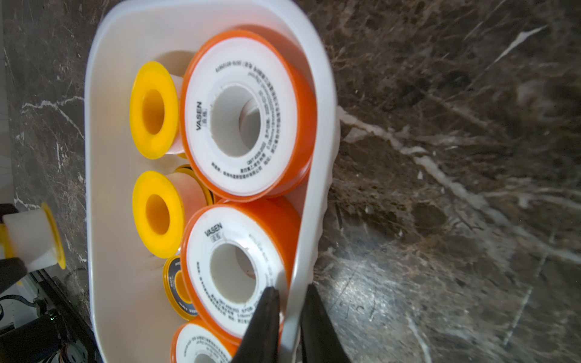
Q: How much should the hand move up or down, in its own frame, to line up with the orange-rimmed roll seen at 271,102?
Options: down 76 millimeters | up 76 millimeters
A: up 76 millimeters
Q: Give the fingertip-relative position of the white storage box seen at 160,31, gripper frame.
Options: left 82 millimeters, then down 109 millimeters, then forward 89 millimeters | right 82 millimeters, then down 109 millimeters, then forward 89 millimeters | right 82 millimeters, then up 109 millimeters, then forward 89 millimeters | left 82 millimeters, then up 109 millimeters, then forward 89 millimeters
A: left 82 millimeters, then up 109 millimeters, then forward 89 millimeters
Q: how far from the sealing tape seen at 154,106 are the gripper tips right now
Options: 17 millimeters | 142 millimeters | 35 millimeters | 70 millimeters
A: 142 millimeters
Q: What forward distance along the gripper's pointing direction separates the fingertips from the orange-rimmed roll seen at 271,102?
Options: 62 millimeters | 30 millimeters | 15 millimeters
A: 30 millimeters
Q: How much lateral travel brings the tool tip in line with the orange-rimmed roll seen at 271,102? Roughly is fine.
A: Left 9 millimeters
